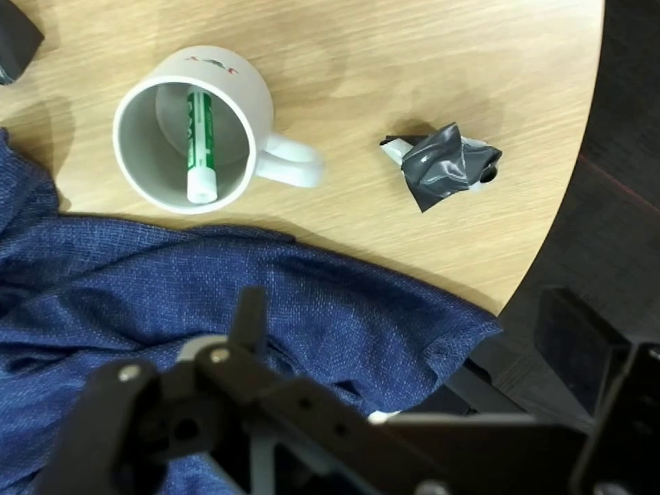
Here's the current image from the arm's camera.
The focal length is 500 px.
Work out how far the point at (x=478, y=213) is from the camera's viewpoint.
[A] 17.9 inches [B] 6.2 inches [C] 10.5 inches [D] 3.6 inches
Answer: A
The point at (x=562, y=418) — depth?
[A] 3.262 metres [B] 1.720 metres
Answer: B
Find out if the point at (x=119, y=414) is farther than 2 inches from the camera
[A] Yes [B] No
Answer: A
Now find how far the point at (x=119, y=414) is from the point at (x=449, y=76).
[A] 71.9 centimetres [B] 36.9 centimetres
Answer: B
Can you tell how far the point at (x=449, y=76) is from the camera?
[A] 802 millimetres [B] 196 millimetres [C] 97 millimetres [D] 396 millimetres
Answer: D
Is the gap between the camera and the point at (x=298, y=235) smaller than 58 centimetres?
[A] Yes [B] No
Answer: A
